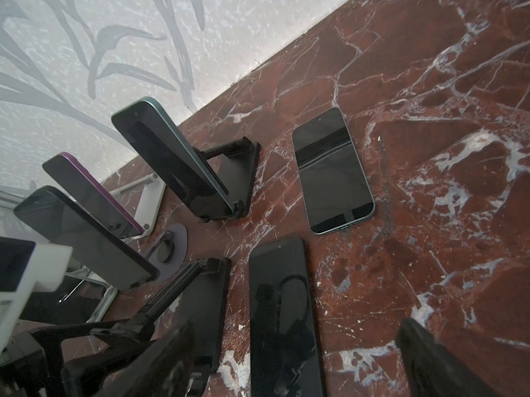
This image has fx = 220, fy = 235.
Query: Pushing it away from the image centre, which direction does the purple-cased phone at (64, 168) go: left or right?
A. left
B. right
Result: A
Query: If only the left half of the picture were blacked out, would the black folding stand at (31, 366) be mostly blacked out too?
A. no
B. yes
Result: B
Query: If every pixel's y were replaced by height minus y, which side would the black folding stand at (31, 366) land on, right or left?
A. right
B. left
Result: B
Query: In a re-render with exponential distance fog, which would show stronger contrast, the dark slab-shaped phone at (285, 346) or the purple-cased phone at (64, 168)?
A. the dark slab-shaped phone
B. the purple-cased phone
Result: A
